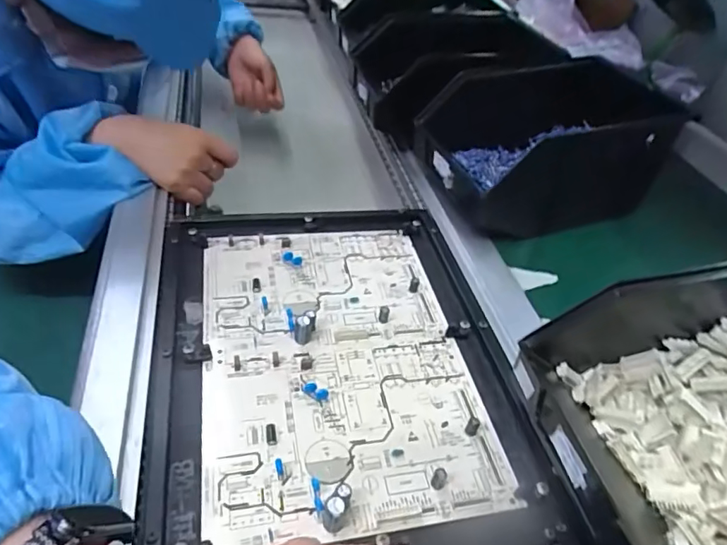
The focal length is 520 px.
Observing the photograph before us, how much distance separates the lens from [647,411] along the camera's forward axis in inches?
13.91

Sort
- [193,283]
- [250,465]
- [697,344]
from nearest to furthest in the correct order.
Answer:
[250,465], [697,344], [193,283]

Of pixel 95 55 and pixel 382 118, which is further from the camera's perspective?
pixel 382 118

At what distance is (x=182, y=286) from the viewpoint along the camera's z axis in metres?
0.439

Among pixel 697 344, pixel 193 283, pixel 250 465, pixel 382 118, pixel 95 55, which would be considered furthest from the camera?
pixel 382 118

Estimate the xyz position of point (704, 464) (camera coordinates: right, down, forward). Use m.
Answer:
(0.218, 0.122, 0.331)

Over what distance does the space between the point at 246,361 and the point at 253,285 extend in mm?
82

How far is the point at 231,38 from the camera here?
2.672ft

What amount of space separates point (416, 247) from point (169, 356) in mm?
265

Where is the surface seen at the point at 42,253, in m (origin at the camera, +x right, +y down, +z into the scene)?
(-0.338, -0.020, 0.547)

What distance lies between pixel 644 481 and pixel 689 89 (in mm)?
546

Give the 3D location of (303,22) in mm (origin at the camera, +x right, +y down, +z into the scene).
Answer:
(-178, -737, 1528)

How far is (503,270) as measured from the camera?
1.639 ft

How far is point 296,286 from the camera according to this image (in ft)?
1.507

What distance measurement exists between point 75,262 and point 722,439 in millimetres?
684

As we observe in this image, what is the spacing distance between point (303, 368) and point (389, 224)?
0.206m

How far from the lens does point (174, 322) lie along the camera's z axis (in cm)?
40.8

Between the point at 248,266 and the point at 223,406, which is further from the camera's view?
the point at 248,266

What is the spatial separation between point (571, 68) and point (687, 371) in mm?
385

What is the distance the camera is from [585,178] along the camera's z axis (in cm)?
50.9

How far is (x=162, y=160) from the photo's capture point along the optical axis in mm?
512

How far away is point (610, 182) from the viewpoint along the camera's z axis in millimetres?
529

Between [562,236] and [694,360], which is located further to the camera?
[562,236]
